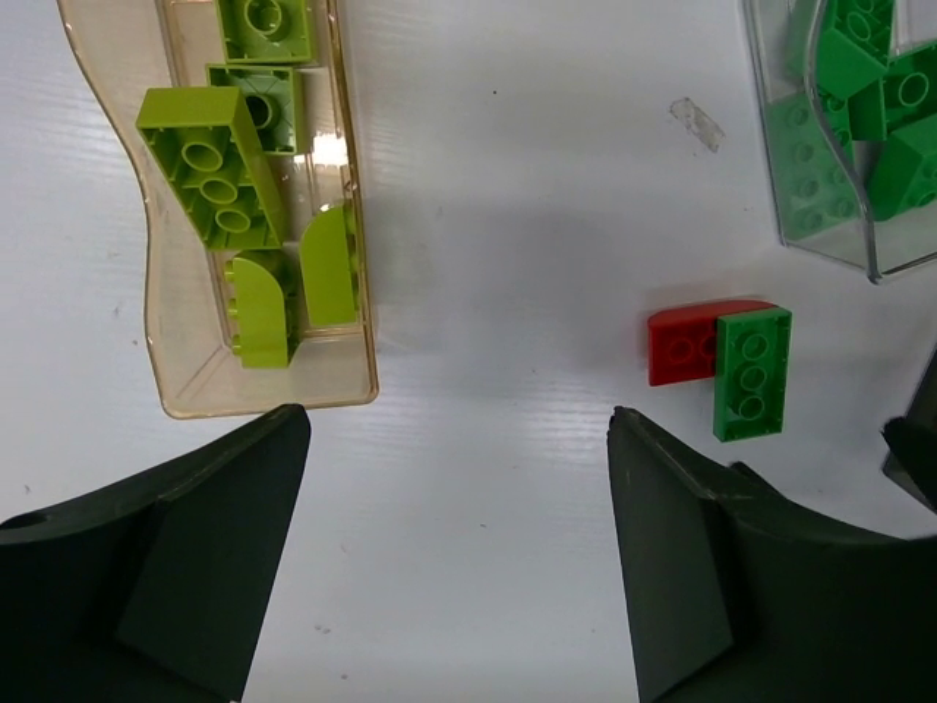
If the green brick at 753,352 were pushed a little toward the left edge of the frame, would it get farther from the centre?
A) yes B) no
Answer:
B
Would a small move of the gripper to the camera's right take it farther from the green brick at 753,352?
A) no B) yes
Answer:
A
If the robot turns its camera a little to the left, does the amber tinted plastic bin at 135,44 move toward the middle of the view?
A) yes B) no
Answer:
A
